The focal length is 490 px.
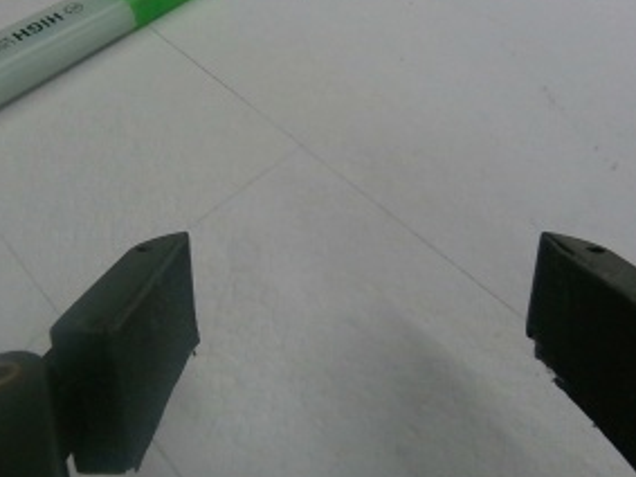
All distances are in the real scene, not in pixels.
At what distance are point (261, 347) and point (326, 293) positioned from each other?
24mm

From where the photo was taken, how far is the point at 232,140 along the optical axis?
0.173m

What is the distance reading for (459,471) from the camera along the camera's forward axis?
11.9cm

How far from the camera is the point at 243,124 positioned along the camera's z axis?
177 millimetres

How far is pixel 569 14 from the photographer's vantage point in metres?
0.215

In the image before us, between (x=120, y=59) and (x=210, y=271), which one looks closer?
(x=210, y=271)

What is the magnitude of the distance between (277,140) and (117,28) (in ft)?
0.278

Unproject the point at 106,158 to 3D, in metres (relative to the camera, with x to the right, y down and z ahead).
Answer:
(-0.073, -0.027, 0.168)

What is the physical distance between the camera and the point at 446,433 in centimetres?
12.4

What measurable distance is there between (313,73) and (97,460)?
159mm

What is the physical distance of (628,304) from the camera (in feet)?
0.239

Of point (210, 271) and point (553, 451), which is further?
point (210, 271)

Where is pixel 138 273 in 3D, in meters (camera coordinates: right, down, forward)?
(-0.029, 0.006, 0.079)

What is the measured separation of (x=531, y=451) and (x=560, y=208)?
0.258ft

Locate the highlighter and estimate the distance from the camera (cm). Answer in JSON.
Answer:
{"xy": [55, 41], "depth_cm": 18.0}

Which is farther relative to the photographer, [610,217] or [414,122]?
[414,122]

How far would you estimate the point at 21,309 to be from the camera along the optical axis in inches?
5.46

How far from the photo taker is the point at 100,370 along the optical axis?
65 millimetres
